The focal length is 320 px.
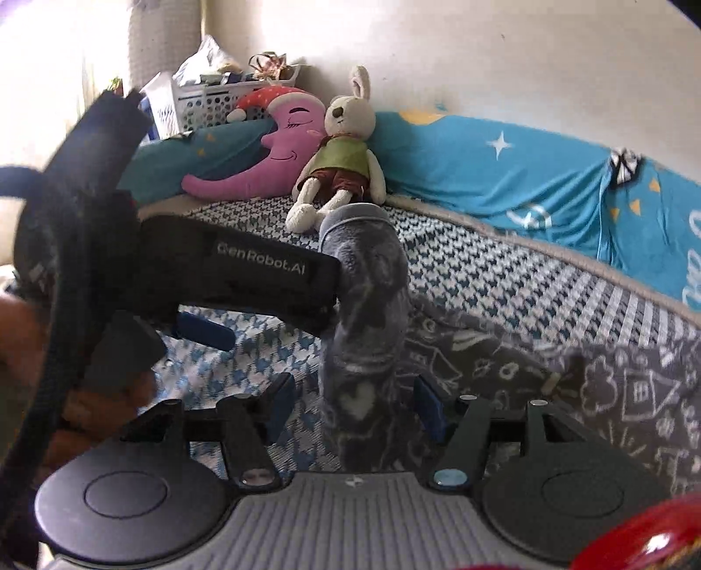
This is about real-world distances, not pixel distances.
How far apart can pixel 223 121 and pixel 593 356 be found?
824 millimetres

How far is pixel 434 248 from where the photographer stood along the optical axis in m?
0.408

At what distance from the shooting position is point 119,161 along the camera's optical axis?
0.336ft

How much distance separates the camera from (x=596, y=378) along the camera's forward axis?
0.171 meters

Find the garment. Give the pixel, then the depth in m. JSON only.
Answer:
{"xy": [363, 316], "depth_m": 0.128}

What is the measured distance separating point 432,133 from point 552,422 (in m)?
0.564

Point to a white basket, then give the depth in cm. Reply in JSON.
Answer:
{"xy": [219, 97], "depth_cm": 62.8}

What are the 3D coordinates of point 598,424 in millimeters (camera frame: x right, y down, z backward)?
(152, 75, -148)

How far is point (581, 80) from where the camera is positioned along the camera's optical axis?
0.334m

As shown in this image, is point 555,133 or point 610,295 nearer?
point 610,295

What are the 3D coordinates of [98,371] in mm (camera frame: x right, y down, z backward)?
(-114, 31, -111)

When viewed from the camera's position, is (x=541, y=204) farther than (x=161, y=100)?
No

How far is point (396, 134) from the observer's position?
57.0 centimetres

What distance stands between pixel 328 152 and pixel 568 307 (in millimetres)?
464

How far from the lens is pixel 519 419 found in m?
0.079

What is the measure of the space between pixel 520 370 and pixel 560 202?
329 mm

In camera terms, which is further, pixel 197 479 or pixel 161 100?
pixel 161 100

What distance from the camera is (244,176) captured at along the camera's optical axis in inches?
23.43

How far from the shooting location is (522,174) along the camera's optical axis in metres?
0.416
